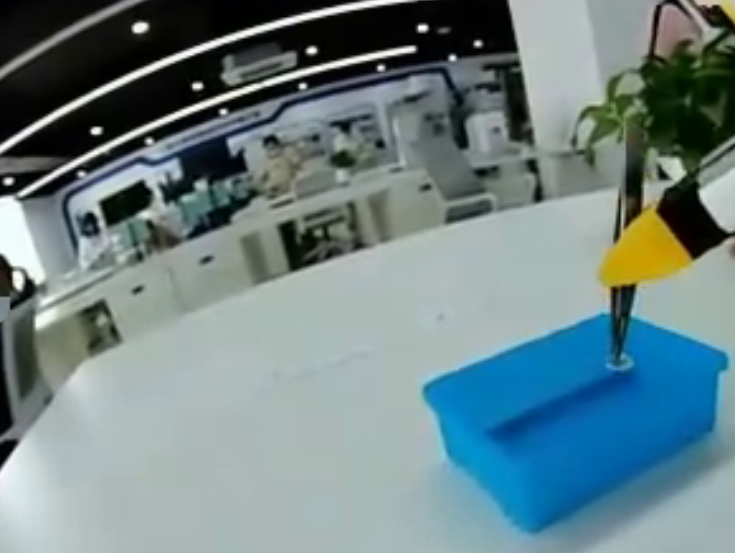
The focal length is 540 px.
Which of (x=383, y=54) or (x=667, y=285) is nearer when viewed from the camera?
(x=667, y=285)

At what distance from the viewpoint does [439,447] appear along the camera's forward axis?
369 millimetres

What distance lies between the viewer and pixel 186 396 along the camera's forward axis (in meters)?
0.635

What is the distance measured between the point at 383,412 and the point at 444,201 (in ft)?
6.978

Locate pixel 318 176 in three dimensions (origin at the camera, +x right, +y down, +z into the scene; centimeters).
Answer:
(-46.2, -90.8, 477.0)

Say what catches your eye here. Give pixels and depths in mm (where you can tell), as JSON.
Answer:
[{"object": "potted plant", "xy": [688, 95], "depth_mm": 598}, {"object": "container", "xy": [574, 427]}, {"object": "tweezers", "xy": [617, 295], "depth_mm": 232}]

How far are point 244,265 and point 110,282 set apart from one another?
72.0 cm

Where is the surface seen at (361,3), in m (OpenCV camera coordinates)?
(-0.184, -2.443, 4.344)

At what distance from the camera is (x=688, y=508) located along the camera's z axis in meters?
0.233

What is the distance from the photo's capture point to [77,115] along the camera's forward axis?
15.600 ft

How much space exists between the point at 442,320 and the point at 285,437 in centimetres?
24.4

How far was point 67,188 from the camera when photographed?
536.5 centimetres

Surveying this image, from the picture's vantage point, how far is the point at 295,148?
5.378 meters

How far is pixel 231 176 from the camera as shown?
17.614 feet

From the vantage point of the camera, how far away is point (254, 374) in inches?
24.77

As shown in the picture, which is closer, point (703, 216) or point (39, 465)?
point (703, 216)

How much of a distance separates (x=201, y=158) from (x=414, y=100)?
2220 mm
